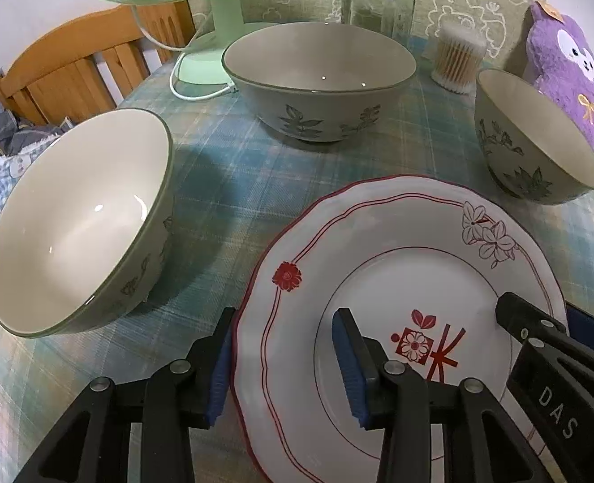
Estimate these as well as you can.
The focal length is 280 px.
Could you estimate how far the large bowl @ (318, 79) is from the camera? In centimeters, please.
That's 18.9 centimeters.
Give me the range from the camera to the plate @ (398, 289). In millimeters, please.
The depth is 133 millimeters.
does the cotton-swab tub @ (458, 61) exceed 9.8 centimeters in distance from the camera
Yes
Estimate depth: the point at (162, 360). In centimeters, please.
Its depth is about 12.3 centimeters.
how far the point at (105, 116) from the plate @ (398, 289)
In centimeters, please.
Just about 18.5 centimeters.
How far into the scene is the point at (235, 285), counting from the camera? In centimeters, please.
The depth is 14.4 centimeters.
